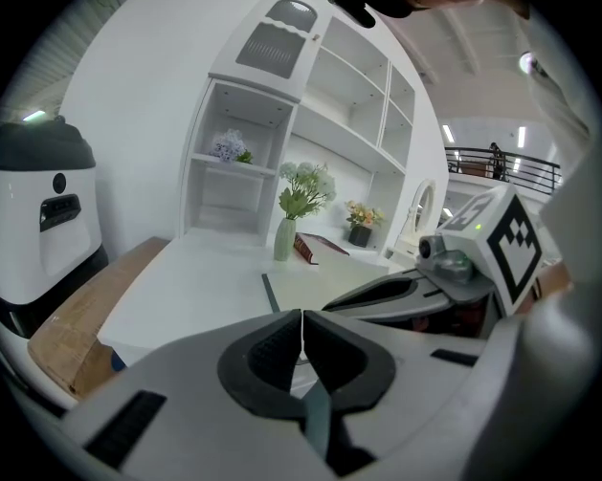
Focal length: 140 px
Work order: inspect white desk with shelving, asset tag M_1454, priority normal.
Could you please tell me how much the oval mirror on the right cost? Sorry, the photo can't show that.
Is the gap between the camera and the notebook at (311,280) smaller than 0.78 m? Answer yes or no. Yes.
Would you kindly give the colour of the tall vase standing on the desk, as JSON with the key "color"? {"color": "light green"}
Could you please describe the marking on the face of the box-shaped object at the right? It has a black-and-white, square marker pattern that looks like a fiducial tag.
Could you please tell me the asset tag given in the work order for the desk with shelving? The asset tag given for the desk is M_1454.
